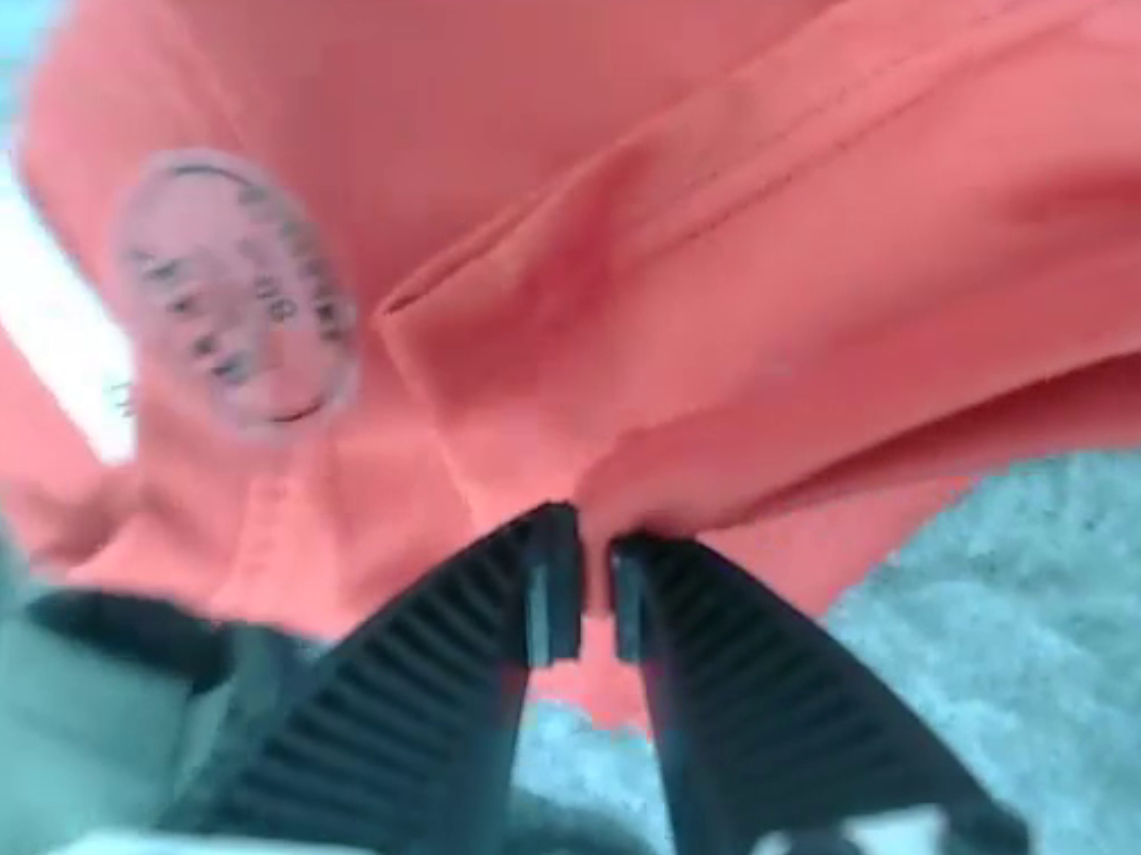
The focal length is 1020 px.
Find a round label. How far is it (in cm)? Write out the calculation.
Position in the image: (227, 289)
Endpoints: (129, 196), (341, 408)
Span in the image = √((341 - 129)² + (408 - 196)²) = 300 px
Physical span ≈ 3.6 cm
Depth = focal length · physical span / span in the image = 1020 · 3.6 / 300 = 12.2 cm
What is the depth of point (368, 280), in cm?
13.6
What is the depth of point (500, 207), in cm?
13.6
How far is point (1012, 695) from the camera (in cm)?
17.0
